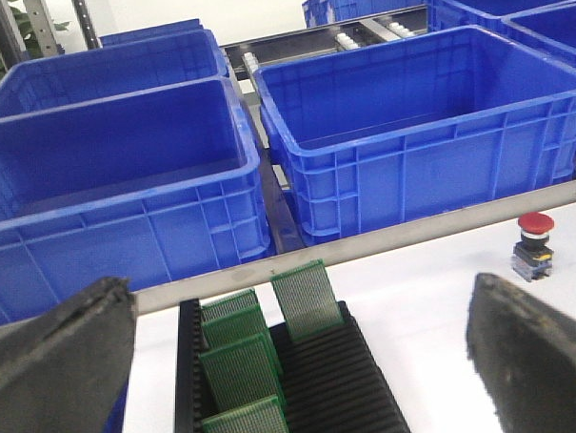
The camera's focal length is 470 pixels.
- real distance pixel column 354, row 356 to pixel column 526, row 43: 63.1 centimeters
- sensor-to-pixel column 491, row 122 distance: 59.3 centimeters
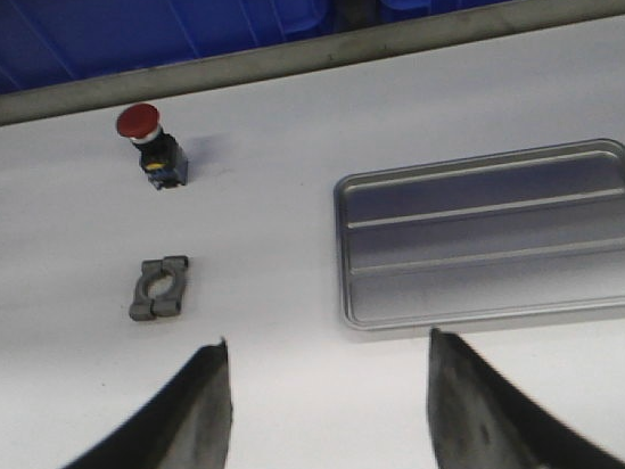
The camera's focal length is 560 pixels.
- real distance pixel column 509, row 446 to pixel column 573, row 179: 41.2 centimeters
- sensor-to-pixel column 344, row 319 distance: 41.0 centimeters
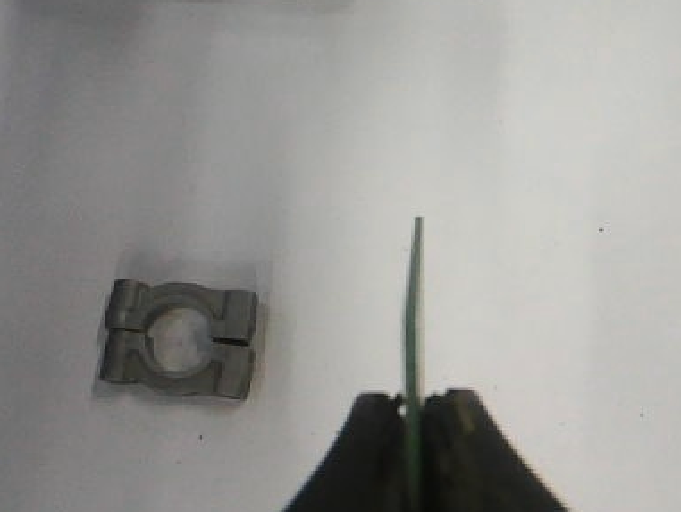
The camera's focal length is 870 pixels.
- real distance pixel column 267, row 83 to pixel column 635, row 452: 20.4 centimeters
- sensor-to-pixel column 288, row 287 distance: 33.8 centimeters
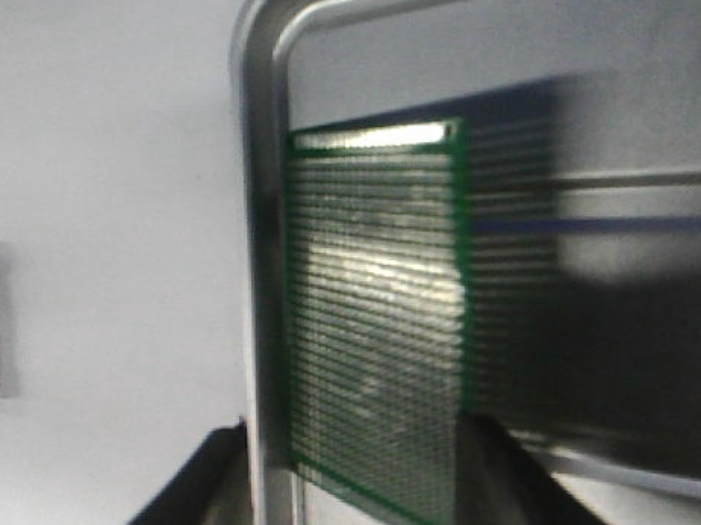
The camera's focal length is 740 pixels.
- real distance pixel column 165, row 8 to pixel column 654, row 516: 16.1 centimeters
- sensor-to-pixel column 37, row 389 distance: 24.3 centimeters
